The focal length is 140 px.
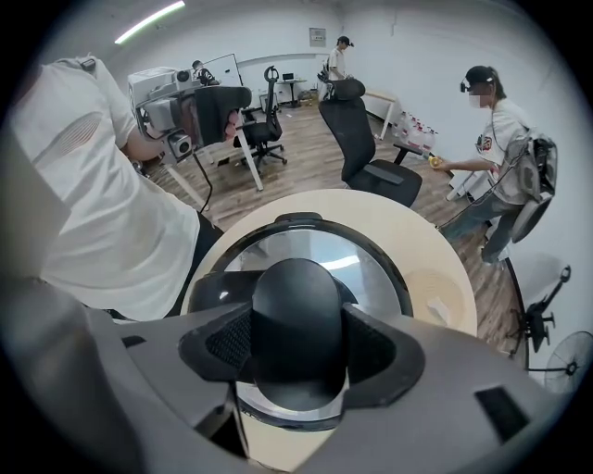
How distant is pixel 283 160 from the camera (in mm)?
1726

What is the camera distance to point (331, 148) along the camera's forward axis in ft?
6.244

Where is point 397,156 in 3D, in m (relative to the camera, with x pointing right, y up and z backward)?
(0.860, 0.692, -0.974)

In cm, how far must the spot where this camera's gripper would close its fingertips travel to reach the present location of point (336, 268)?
6.3

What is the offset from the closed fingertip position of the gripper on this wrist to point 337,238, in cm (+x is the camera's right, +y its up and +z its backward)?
(4.8, 5.0, -3.9)

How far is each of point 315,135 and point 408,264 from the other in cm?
257.3

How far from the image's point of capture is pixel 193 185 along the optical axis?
1766mm

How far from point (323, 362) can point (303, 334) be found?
2.6 centimetres

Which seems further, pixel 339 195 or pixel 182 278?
pixel 339 195

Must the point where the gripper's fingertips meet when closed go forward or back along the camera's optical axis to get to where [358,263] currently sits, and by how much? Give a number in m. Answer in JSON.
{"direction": "forward", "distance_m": 0.032}

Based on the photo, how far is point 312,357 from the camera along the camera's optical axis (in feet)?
0.254

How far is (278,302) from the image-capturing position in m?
0.091

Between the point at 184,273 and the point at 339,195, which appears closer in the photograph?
the point at 184,273

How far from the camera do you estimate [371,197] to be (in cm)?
47.3

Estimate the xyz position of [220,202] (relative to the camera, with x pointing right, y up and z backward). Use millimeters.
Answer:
(-961, 408, -1531)

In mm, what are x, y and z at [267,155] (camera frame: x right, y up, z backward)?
(-441, 1111, -1732)

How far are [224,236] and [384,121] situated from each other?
156.01 inches

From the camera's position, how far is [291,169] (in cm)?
170.8

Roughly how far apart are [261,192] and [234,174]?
0.618 meters

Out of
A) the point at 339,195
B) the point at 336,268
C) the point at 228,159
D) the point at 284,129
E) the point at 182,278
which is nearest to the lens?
the point at 336,268

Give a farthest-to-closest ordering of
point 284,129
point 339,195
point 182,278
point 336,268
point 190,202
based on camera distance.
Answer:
1. point 284,129
2. point 190,202
3. point 339,195
4. point 182,278
5. point 336,268

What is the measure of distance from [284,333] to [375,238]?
39.8cm

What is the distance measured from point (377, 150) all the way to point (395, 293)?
8.352ft

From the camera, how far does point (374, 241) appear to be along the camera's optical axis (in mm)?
390

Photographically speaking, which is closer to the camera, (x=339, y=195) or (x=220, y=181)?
(x=339, y=195)

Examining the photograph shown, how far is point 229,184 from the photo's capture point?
65.55 inches

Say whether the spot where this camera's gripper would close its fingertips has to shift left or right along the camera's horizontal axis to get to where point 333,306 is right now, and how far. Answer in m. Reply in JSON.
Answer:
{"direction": "right", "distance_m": 0.030}
